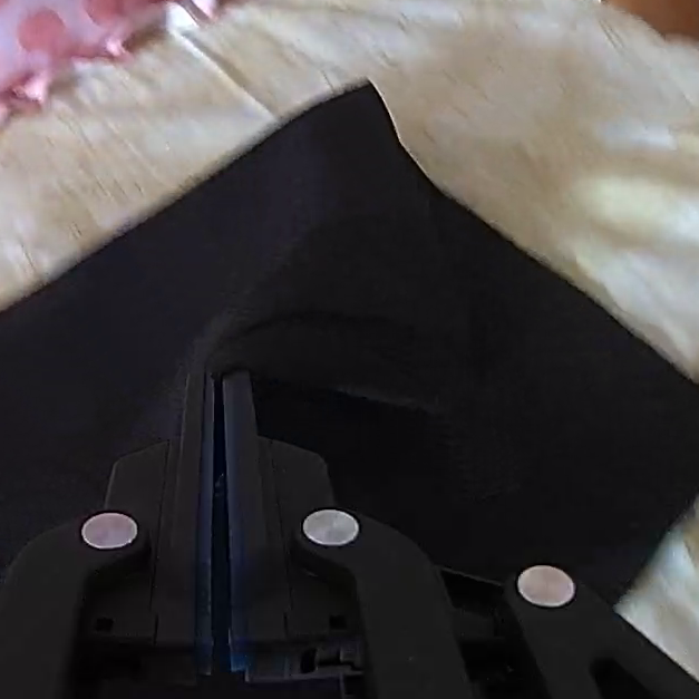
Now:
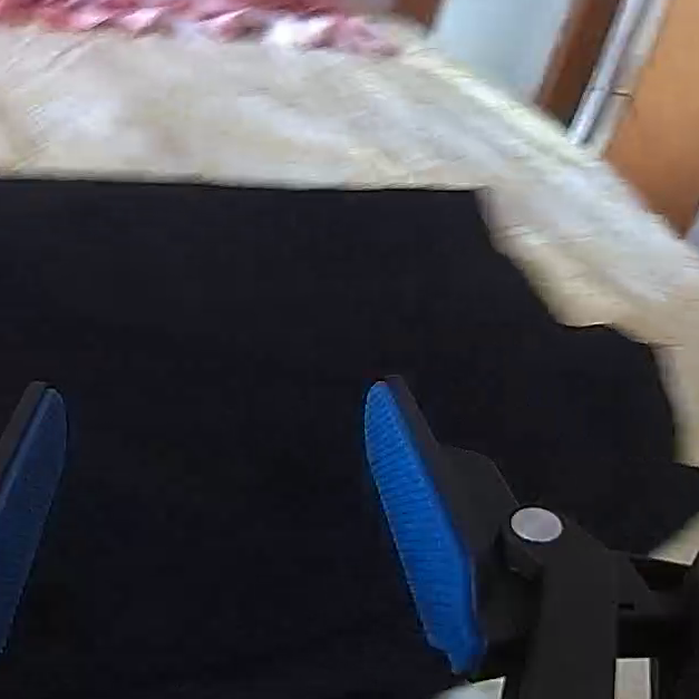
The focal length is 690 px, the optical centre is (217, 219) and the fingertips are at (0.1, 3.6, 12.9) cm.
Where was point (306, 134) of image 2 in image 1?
[223, 136]
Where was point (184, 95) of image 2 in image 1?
[91, 161]
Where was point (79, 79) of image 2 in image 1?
out of view
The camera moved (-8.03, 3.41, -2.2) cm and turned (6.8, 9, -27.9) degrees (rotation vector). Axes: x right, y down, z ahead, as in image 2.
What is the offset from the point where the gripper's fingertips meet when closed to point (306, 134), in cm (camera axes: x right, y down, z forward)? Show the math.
Match in image 1: (223, 136)
Lens distortion: small
Corrected for the turn = (223, 136) rotated by (-6.8, -9, 27.9) degrees = (137, 201)
Disparity in x = 137 - 306 = -169 px
Pixels from centre = 137 - 217 = -80 px
Depth = (focal length * move right - pixels from centre * move ahead) / disparity = (690 * (-8.03) - (-80) * (-2.2)) / (-169) = (-5540.7 - 176) / (-169) = -5716.7 / (-169) = 33.8 cm
Right of the camera = (x - centre x) * depth / focal length = (306 - 217) * 33.8 / 690 = 4.4 cm
Down from the camera = (y - centre y) * depth / focal length = (134 - 219) * 33.8 / 690 = -4.2 cm
From the fingertips = (right, down, depth) - fingertips = (4.4, -4.2, 33.8) - (0.1, 3.6, 12.9) = (4.3, -7.8, 20.9) cm
Between the fingers? no
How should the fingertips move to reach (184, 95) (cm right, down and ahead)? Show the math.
Match in image 1: (91, 161)
Lens distortion: small
Corrected for the turn = (91, 161) rotated by (-6.8, -9, 27.9) degrees = (5, 159)
Disparity in x = 5 - 184 = -179 px
Pixels from centre = 5 - 217 = -212 px
Depth = (focal length * move right - pixels from centre * move ahead) / disparity = (690 * (-8.03) - (-212) * (-2.2)) / (-179) = (-5540.7 - 466.4) / (-179) = -6007.1 / (-179) = 33.6 cm
Right of the camera = (x - centre x) * depth / focal length = (184 - 217) * 33.6 / 690 = -1.6 cm
Down from the camera = (y - centre y) * depth / focal length = (95 - 219) * 33.6 / 690 = -6.0 cm
From the fingertips = (right, down, depth) - fingertips = (-1.6, -6.0, 33.6) - (0.1, 3.6, 12.9) = (-1.7, -9.6, 20.7) cm
Between the fingers? no
